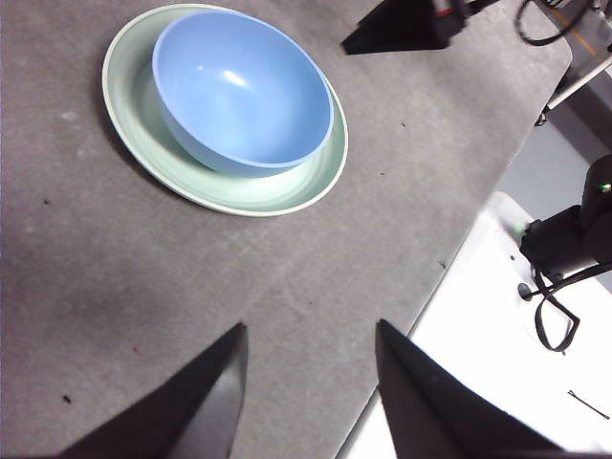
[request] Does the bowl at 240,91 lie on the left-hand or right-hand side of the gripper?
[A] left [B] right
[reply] A
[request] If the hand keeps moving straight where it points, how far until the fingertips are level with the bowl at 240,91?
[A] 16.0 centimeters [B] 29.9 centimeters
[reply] B
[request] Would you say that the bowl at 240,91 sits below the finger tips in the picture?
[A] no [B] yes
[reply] A
